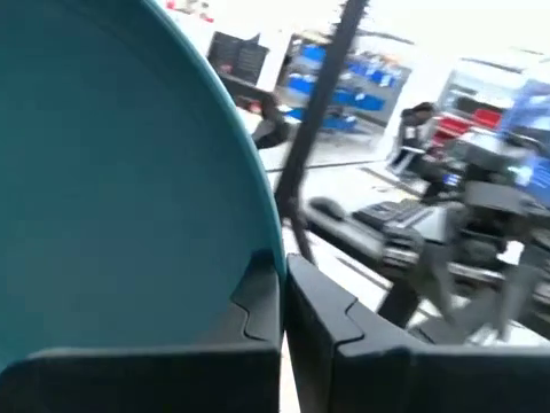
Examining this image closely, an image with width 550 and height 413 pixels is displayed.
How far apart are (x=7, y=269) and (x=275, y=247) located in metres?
0.13

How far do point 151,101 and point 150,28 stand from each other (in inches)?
0.96

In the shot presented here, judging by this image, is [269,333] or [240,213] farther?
[240,213]

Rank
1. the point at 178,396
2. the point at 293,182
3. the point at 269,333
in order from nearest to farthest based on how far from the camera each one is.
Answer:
the point at 178,396 < the point at 269,333 < the point at 293,182

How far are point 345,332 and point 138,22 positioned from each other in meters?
0.10

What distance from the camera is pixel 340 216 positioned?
1189mm

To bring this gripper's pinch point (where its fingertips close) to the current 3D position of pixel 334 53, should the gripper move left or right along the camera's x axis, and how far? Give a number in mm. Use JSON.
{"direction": "right", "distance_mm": 96}

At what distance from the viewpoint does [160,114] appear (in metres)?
0.12

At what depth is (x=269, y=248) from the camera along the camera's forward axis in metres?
0.11

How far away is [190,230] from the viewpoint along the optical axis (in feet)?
0.44

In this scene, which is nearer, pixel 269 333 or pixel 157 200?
pixel 269 333

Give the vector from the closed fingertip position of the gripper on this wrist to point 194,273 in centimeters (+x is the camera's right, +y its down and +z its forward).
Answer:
(-3.3, 0.6, 2.8)

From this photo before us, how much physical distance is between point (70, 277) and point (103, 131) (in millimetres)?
66

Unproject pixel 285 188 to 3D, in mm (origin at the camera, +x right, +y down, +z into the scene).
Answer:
(19, -34, 711)

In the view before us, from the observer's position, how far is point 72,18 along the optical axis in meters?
0.11

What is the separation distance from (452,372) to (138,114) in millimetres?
118

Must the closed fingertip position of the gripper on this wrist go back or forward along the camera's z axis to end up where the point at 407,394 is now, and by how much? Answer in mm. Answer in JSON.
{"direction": "back", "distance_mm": 69}

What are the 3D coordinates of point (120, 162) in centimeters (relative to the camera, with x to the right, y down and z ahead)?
(-5.7, -1.6, 13.3)

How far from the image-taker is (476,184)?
15.99 inches

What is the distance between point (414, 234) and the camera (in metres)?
0.40

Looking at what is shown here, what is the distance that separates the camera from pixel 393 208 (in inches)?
51.98

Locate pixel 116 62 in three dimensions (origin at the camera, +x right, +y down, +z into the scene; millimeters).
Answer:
(-52, -47, 118)

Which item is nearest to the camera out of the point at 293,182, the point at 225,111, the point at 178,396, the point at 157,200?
the point at 178,396

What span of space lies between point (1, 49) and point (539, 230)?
45.3cm

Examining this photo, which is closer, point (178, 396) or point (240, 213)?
point (178, 396)

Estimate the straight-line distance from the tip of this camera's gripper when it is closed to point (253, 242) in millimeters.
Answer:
17

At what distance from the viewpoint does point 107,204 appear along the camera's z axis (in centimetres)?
14.0
